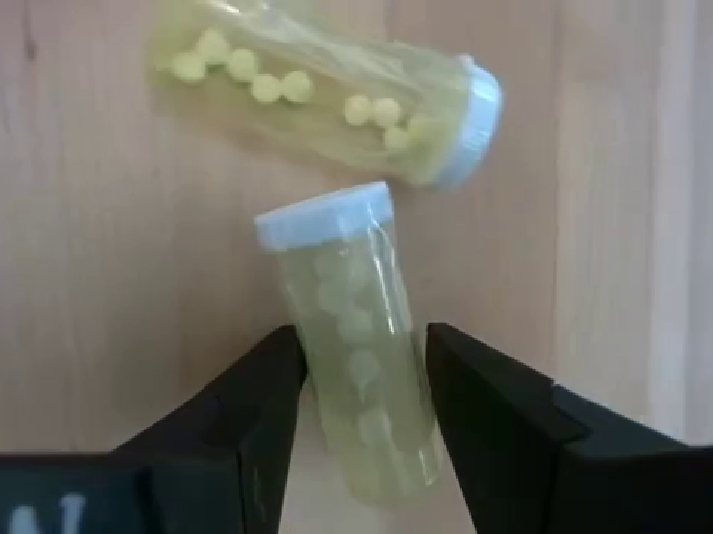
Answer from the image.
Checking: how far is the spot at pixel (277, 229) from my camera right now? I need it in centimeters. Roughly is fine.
The spot at pixel (277, 229) appears at a camera distance of 9 cm.

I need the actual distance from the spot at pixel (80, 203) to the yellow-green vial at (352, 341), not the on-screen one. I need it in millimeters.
The real-world distance between the spot at pixel (80, 203) and the yellow-green vial at (352, 341) is approximately 57 mm.

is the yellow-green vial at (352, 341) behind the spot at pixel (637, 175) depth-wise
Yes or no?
No.

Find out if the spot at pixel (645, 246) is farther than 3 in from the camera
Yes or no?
Yes.

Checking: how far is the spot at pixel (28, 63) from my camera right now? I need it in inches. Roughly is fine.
Relative to the camera, the spot at pixel (28, 63) sits at a depth of 3 in.

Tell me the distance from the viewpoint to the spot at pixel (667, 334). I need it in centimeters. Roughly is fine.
Along the camera's viewing axis, the spot at pixel (667, 334) is 13 cm out.

